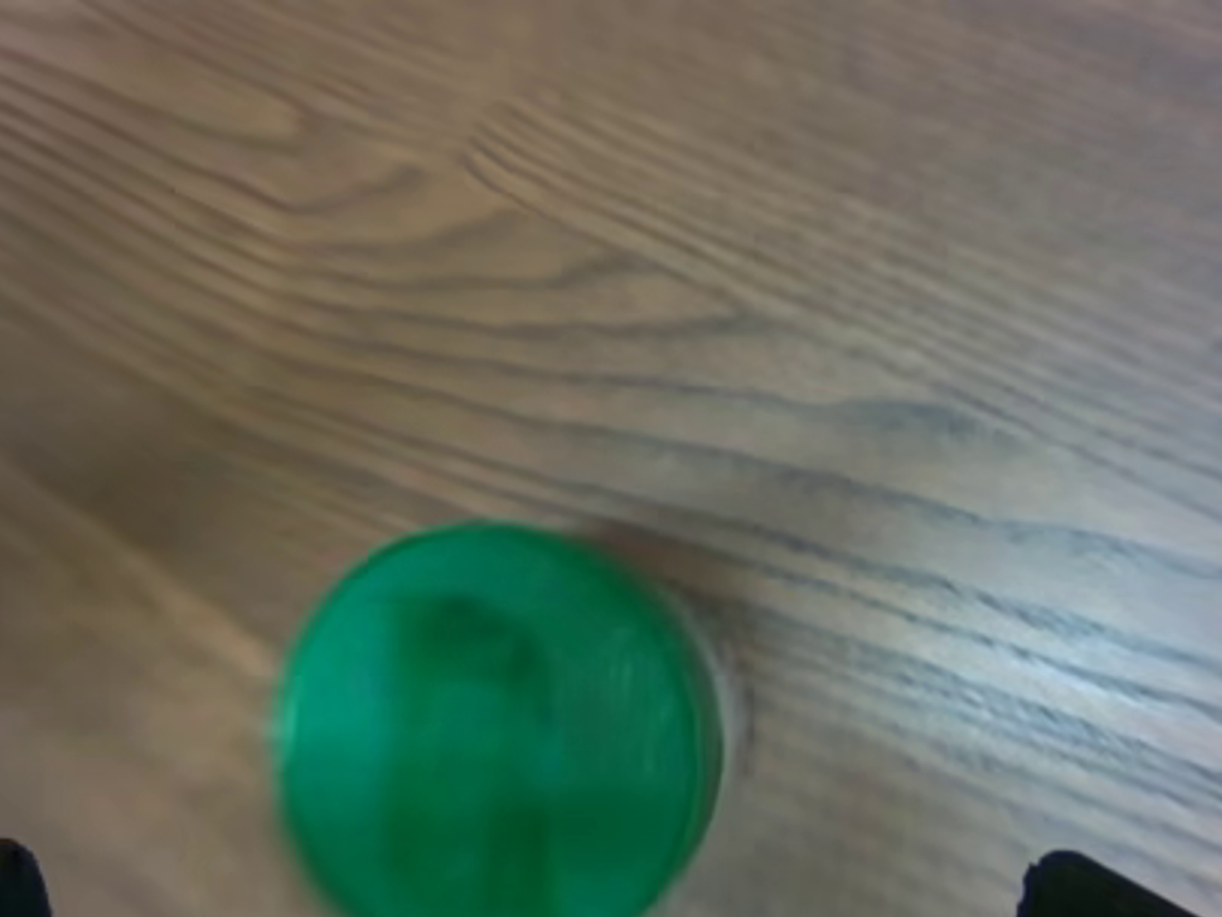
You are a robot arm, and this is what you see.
The ribbed green lid at (496, 698) is approximately 0.065 metres in width.
